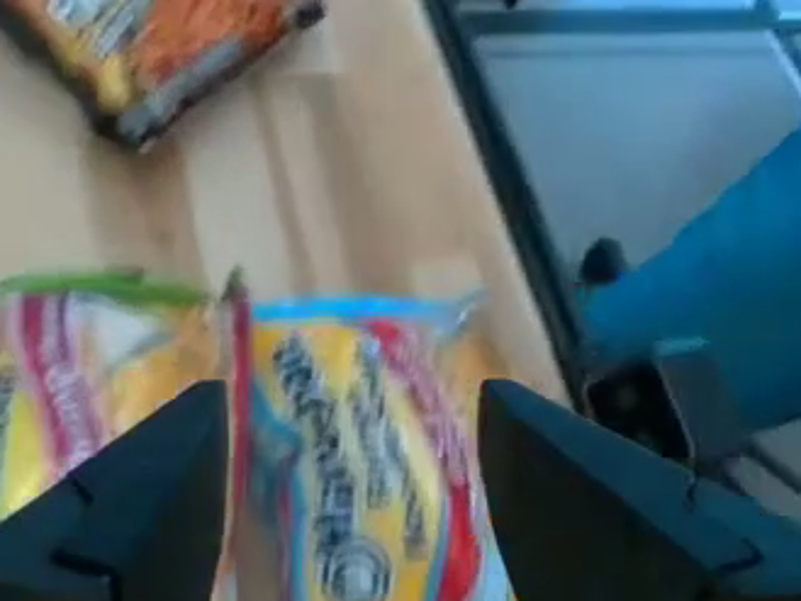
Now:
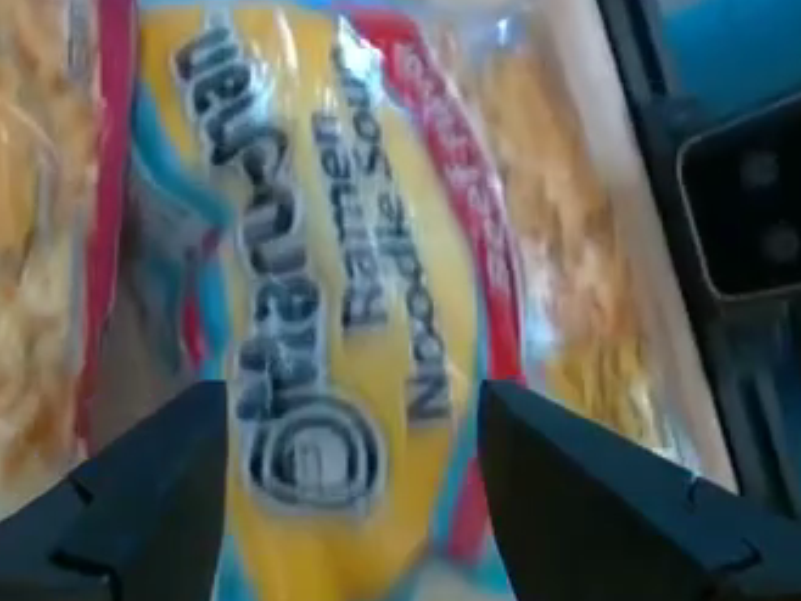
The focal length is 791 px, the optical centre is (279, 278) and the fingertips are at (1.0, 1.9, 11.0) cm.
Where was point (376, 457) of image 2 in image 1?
[388, 575]
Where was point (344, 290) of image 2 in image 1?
[371, 492]
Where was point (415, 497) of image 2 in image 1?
[411, 598]
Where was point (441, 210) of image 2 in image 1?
[421, 438]
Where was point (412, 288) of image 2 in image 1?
[404, 483]
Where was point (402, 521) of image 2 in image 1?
out of view
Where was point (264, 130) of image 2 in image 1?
[321, 400]
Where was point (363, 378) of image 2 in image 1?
[380, 530]
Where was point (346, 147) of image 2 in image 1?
[366, 403]
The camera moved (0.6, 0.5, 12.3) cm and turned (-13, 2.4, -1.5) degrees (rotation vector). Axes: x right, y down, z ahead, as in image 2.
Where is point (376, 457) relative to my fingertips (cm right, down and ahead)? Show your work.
Same point in image 1: (388, 575)
Lens distortion: small
Corrected for the turn = (388, 575) rotated by (13, -2.4, 1.5) degrees = (344, 385)
Disparity in y = 385 - 457 = -72 px
Pixels from centre = 385 - 278 = 107 px
Depth = (focal length * move down - pixels from centre * move ahead) / disparity = (791 * 0.5 - 107 * 12.3) / (-72) = (395.5 - 1316.1) / (-72) = -920.6 / (-72) = 12.8 cm
Right of the camera = (x - centre x) * depth / focal length = (376 - 279) * 12.8 / 791 = 1.6 cm
Down from the camera = (y - centre y) * depth / focal length = (457 - 278) * 12.8 / 791 = 2.9 cm
Offset = (right, down, depth) - fingertips = (1.6, 2.9, 12.8) - (1.0, 1.9, 11.0) = (0.6, 1.0, 1.8) cm
Would the fingertips close on that exact spot? maybe
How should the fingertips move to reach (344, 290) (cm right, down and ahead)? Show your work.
Same point in image 1: (371, 492)
Lens distortion: small, but the shift is too small to rely on once the turn is undone
Depth by eye: about 13.0 cm
Right of the camera = (x - centre x) * depth / focal length = (344 - 279) * 13.0 / 791 = 1.1 cm
Down from the camera = (y - centre y) * depth / focal length = (290 - 278) * 13.0 / 791 = 0.2 cm
Offset = (right, down, depth) - fingertips = (1.1, 0.2, 13.0) - (1.0, 1.9, 11.0) = (0.1, -1.7, 2.0) cm
Would the fingertips close on that exact spot? no
